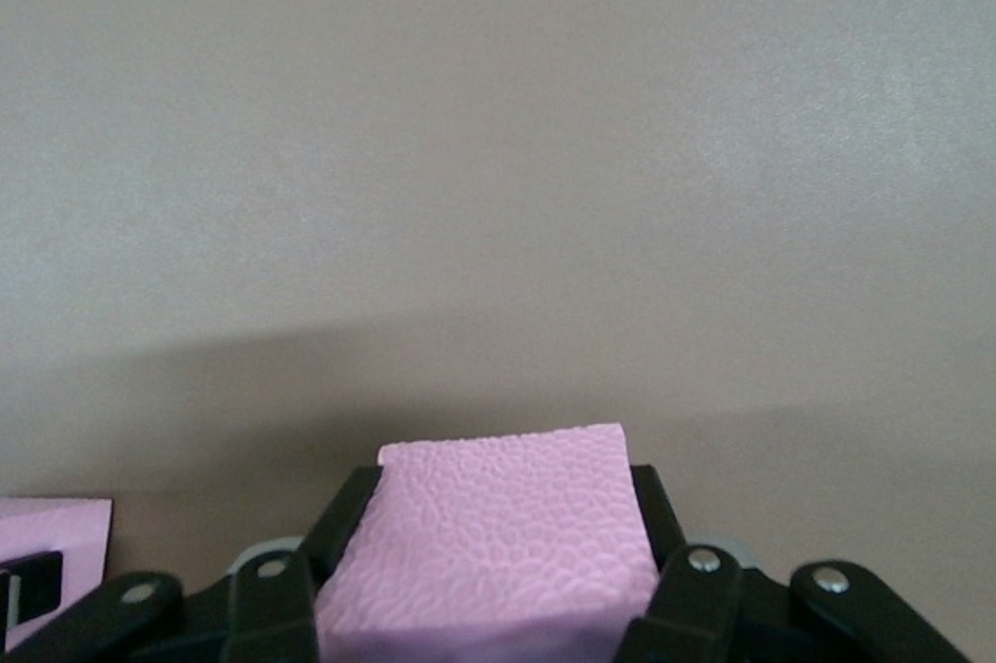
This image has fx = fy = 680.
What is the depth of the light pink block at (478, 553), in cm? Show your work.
Real span ≈ 5.6 cm
Edges: (339, 567), (646, 538)
Span in the image = √((646 − 339)² + (567 − 538)²) = 308 px
Distance from the camera = focal length × real span ÷ span in the image = 680 × 5.6 ÷ 308 = 12.4 cm
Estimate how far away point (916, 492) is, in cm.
24.9
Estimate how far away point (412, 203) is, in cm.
27.6
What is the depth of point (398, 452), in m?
0.153
